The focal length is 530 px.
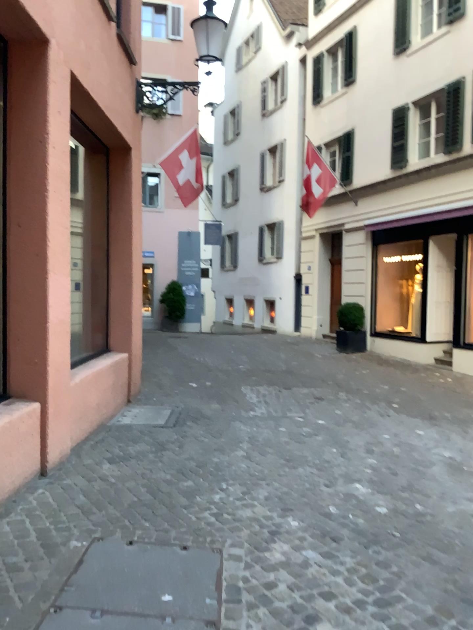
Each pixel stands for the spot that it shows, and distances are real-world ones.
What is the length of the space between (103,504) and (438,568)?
1.98 metres

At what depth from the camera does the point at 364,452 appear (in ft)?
15.9

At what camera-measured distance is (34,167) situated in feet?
12.6

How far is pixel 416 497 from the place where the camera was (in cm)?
391

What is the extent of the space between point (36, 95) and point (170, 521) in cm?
309

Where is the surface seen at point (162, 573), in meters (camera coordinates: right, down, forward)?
(-0.35, 1.28, 2.54)

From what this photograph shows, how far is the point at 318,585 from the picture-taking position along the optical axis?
8.37ft

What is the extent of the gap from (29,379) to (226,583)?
2.17 meters

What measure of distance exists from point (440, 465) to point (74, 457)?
3.19 metres

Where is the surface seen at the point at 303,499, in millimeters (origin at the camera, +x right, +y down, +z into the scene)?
(468, 1330, 3650)

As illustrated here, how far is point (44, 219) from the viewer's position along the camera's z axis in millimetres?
3889

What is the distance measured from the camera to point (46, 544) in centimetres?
273

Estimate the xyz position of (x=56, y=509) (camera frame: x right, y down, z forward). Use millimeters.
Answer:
(-1076, 1212, 3164)

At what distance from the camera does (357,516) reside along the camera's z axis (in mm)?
3434

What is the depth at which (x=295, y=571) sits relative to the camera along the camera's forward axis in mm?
2672

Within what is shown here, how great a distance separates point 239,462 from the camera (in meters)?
4.34
